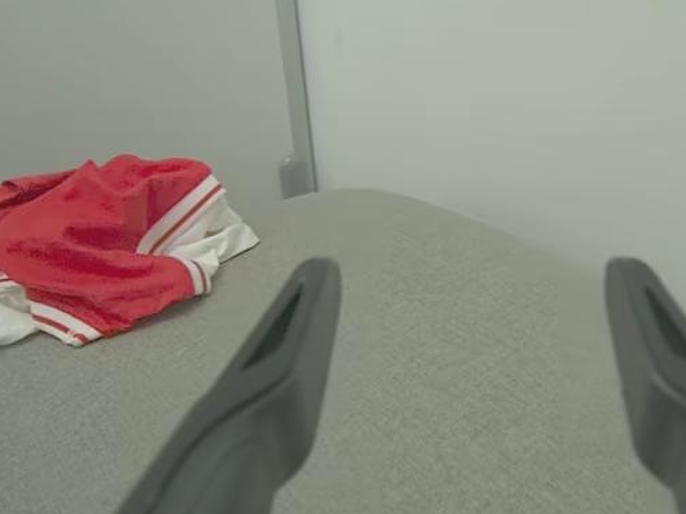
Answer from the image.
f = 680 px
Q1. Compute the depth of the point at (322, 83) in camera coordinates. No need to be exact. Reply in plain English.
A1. The z-distance from the camera to the point at (322, 83) is 97 cm.

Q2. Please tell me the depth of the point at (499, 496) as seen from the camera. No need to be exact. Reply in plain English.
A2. The distance between the lens and the point at (499, 496) is 30 cm.

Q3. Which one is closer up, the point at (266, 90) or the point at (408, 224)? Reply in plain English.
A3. Between the point at (266, 90) and the point at (408, 224), the one that comes first in depth is the point at (408, 224).

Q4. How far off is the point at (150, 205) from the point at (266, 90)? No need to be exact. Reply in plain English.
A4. The straight-line distance between the point at (266, 90) and the point at (150, 205) is 52 cm.

